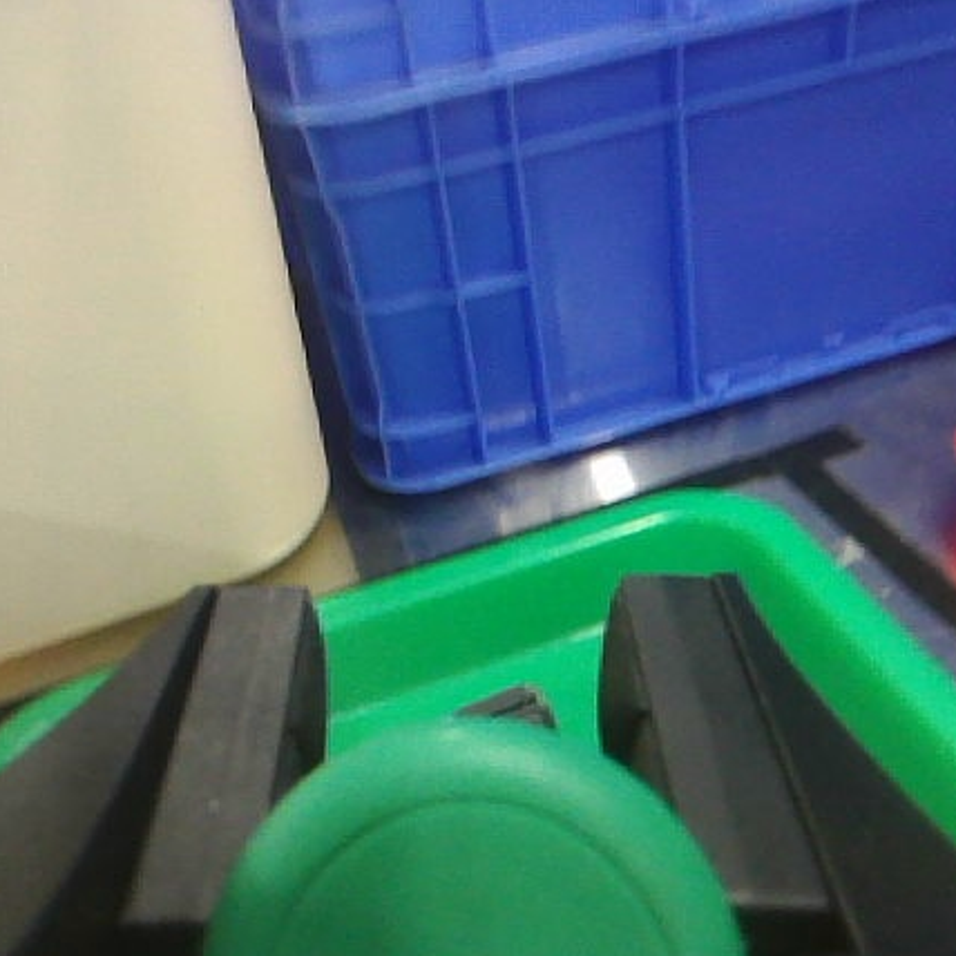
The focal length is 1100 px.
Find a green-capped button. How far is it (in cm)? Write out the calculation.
Position in the image: (470, 856)
Edges: (255, 837), (691, 837)
Apparent size = 691 - 255 = 436 px
Actual size ≈ 3.0 cm
Distance from the camera = focal length * actual size / apparent size = 1100 * 3.0 / 436 = 7.6 cm
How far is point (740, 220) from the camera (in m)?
0.43
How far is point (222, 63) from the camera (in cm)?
33.7
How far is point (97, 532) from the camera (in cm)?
37.9
